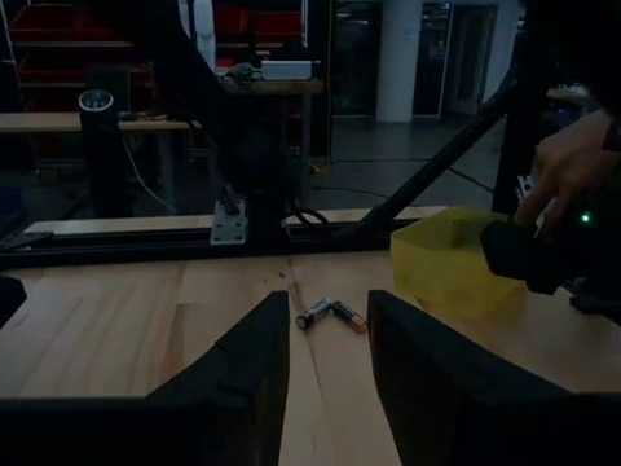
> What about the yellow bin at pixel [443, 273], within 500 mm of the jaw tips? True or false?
True
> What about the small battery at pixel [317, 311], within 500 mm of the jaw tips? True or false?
True
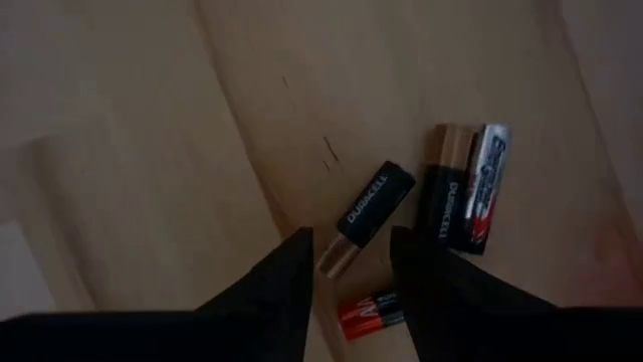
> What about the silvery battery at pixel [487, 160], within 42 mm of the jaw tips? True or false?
False
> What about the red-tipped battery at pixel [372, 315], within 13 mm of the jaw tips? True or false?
False
